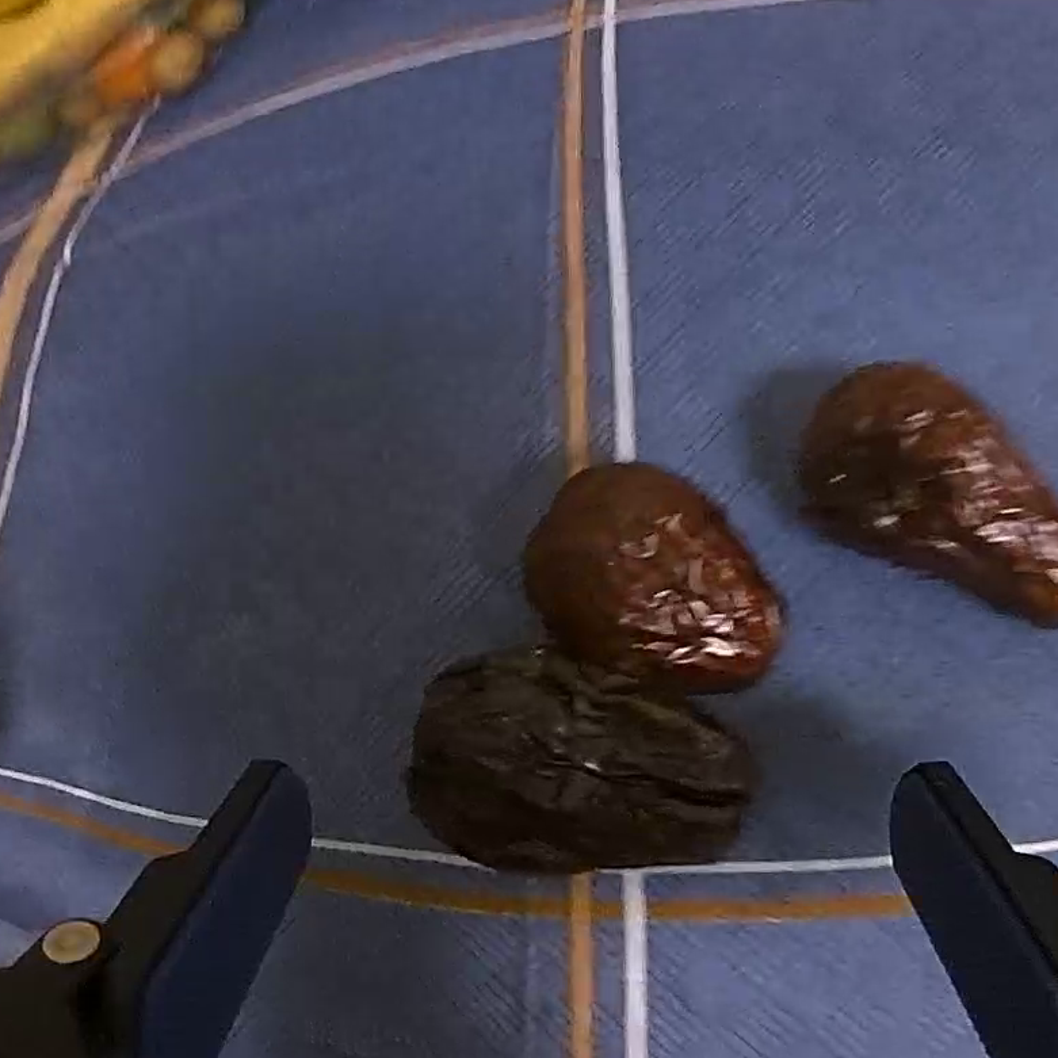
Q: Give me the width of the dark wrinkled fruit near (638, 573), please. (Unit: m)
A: Around 0.044 meters
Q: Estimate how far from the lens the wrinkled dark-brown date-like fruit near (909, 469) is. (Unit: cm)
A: Around 12.3 centimeters
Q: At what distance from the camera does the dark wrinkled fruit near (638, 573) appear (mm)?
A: Around 129 millimeters
